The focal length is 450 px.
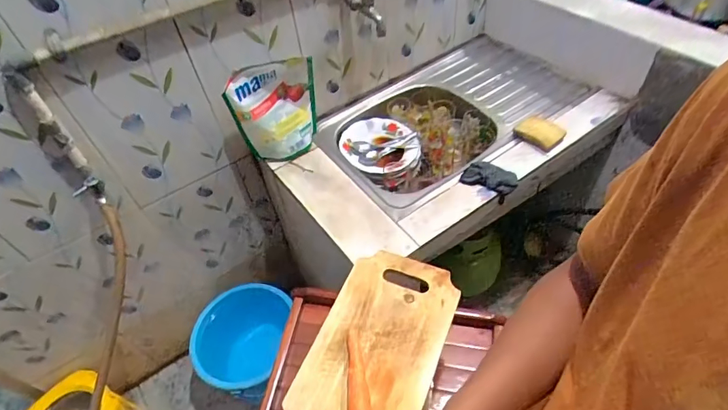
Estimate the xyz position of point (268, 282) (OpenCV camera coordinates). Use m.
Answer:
(-0.303, 0.245, 1.427)

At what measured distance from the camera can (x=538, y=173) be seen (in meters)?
1.062

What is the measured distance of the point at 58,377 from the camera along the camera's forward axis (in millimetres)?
1235

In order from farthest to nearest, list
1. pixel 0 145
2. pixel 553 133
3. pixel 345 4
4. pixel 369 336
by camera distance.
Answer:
1. pixel 553 133
2. pixel 345 4
3. pixel 0 145
4. pixel 369 336

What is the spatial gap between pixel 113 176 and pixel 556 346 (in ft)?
3.037

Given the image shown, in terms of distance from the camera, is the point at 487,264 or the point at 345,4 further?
the point at 487,264

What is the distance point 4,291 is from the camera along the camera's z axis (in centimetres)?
98.5

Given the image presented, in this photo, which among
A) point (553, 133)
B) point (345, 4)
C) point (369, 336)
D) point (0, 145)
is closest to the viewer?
point (369, 336)

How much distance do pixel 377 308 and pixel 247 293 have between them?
719mm

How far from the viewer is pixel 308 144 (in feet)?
3.715

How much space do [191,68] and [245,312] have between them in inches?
27.96

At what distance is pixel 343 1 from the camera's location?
0.991 meters

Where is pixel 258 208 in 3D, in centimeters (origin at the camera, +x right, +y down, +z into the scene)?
(-29.7, 1.1, 126.4)

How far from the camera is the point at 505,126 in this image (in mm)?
1173

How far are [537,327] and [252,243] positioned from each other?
103.1 centimetres

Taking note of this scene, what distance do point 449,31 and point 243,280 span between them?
99.5cm

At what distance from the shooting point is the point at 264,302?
133.6 cm

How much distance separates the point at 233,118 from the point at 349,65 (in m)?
0.374

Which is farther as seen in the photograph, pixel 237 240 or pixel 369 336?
pixel 237 240

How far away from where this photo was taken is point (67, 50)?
756 mm

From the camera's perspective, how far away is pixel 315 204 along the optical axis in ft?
3.303

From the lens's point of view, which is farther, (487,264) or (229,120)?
(487,264)

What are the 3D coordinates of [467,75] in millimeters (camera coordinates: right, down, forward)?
(309, -386, 1349)
